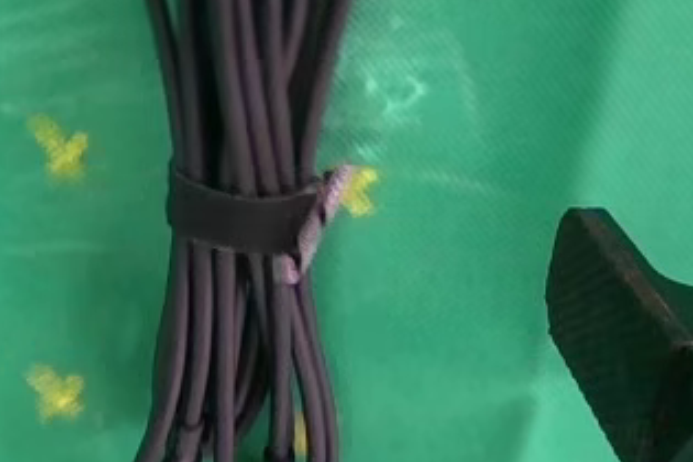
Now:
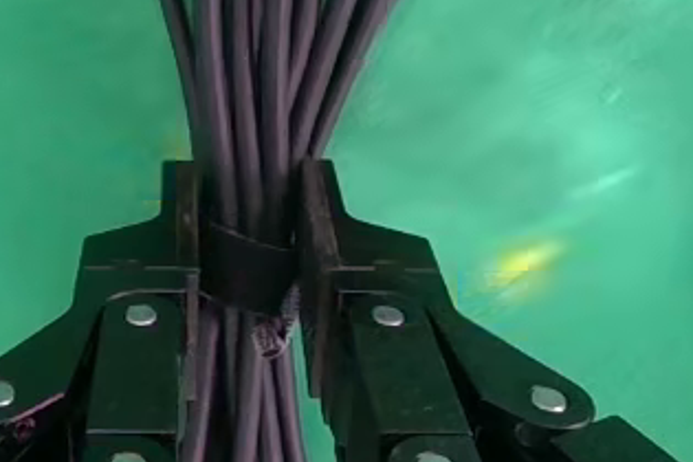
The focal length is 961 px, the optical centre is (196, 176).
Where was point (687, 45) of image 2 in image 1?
out of view
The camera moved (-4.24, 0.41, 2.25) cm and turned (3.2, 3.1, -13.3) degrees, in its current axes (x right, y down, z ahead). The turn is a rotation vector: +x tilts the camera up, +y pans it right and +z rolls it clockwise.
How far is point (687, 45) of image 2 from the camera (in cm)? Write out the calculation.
In image 1: out of view, so can't triangulate
Depth by eye ≈ 17.4 cm
